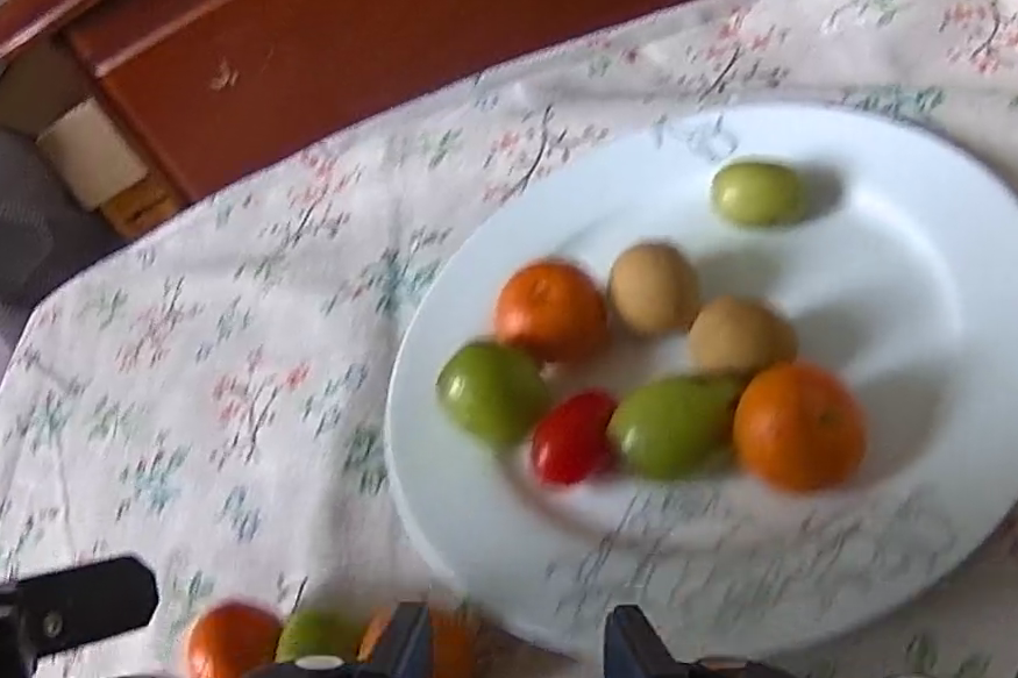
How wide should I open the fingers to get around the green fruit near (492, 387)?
30mm
